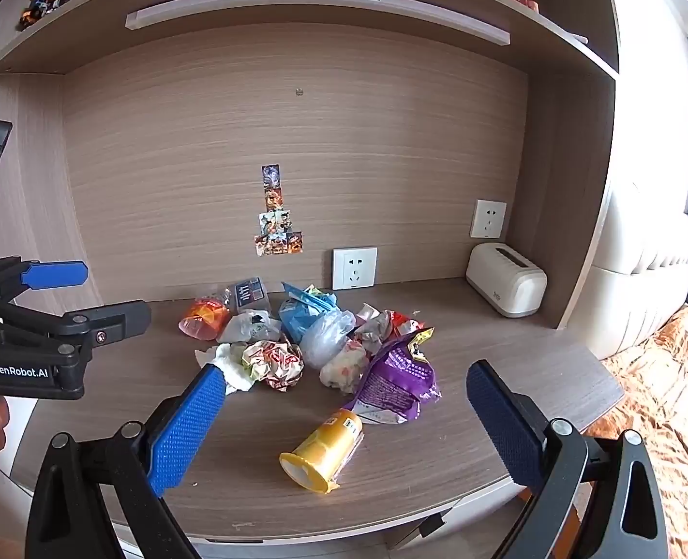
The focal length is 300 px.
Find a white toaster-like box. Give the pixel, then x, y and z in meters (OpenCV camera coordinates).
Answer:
[507,287], at (0.305, 0.014, 0.496)

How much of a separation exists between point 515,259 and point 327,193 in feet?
1.285

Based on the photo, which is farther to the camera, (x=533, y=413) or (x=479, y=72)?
(x=479, y=72)

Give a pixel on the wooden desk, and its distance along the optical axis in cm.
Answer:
(442, 470), 26.0 cm

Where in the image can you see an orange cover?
(675, 403)

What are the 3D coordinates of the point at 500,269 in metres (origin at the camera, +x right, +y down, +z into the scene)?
(0.302, -0.020, 0.519)

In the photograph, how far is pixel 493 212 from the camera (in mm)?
575

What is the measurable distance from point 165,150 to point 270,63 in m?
0.219

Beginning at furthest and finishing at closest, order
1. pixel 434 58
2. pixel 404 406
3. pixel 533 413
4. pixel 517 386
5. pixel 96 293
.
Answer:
1. pixel 96 293
2. pixel 434 58
3. pixel 517 386
4. pixel 404 406
5. pixel 533 413

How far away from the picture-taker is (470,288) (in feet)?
1.986

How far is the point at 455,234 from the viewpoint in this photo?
58.8 centimetres

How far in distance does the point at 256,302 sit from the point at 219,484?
0.291m

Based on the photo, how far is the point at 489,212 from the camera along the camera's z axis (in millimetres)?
573

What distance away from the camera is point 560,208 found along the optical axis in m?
0.448

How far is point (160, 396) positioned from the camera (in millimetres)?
322

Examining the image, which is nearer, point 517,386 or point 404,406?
point 404,406

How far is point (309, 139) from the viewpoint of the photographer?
44.0cm

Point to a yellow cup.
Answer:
[323, 452]

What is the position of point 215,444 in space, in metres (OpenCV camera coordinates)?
(-0.146, 0.186, 0.277)

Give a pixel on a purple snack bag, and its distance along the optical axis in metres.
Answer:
(396,385), 0.308 metres

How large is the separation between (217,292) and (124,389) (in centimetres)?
26.6

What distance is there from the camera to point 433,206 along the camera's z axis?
0.546m
